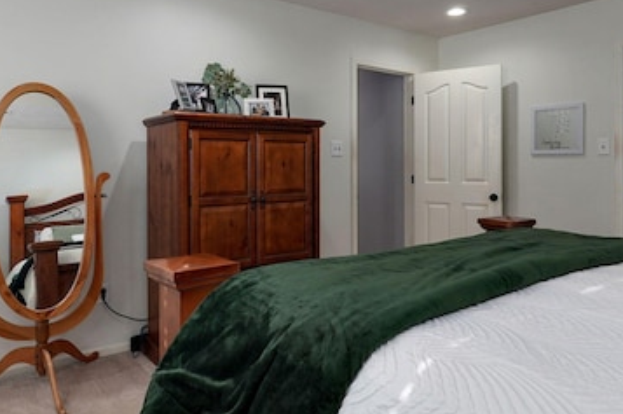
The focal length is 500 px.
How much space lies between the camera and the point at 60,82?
2.75 meters

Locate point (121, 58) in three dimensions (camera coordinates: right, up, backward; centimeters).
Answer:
(-117, 91, -297)

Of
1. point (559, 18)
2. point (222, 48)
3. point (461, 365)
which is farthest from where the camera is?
point (559, 18)

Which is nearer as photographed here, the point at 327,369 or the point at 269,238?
the point at 327,369

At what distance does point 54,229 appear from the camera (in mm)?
2627

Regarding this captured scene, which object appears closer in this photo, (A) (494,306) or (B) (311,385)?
(B) (311,385)

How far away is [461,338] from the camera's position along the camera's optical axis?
1.06 m

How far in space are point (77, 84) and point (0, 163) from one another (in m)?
0.64

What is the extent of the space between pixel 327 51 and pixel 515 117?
5.64 ft

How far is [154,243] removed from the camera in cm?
305

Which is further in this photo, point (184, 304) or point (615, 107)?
point (615, 107)

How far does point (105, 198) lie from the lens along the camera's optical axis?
2.97 m

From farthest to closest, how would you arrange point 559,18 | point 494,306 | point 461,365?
point 559,18 → point 494,306 → point 461,365

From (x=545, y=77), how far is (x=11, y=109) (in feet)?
12.7

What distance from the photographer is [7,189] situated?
2.50 meters

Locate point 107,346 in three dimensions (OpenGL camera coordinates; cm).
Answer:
(-124, -84, -301)

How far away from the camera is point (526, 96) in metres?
4.29

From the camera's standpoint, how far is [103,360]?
294 centimetres

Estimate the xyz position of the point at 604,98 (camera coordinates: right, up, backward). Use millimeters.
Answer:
(2152, 813, -3859)

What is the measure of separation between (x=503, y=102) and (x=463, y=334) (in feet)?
12.5

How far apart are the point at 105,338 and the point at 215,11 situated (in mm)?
2245

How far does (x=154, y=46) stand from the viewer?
3.09 m

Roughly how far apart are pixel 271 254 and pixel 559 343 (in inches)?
87.4
